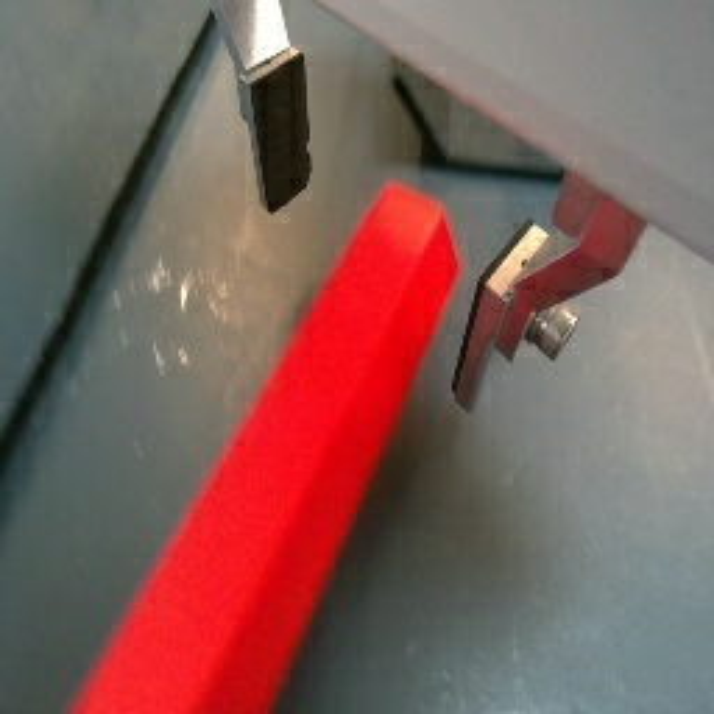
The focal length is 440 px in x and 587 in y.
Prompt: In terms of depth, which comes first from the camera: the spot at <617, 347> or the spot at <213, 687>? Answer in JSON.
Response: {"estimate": "spot at <213, 687>"}

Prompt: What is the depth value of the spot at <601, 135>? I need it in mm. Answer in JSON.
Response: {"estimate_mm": 64}

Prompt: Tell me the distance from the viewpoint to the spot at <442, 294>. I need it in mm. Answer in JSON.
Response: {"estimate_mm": 154}

